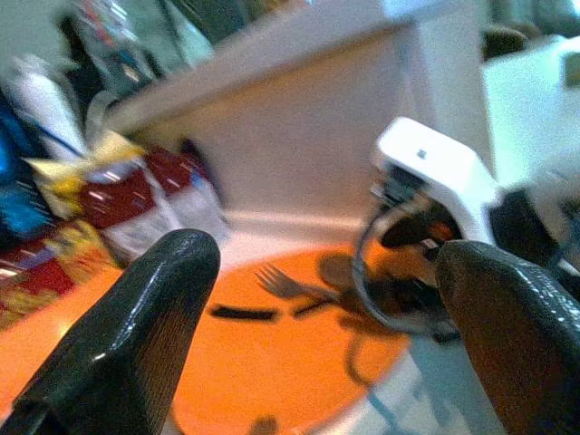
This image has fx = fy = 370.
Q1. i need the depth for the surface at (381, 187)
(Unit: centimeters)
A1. 18.8 cm

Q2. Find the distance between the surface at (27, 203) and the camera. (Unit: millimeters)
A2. 575 mm

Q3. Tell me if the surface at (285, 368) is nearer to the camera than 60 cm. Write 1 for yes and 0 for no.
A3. 1

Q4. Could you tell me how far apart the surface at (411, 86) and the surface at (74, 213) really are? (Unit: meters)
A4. 0.427 m

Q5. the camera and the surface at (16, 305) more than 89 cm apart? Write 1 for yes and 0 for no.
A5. 0

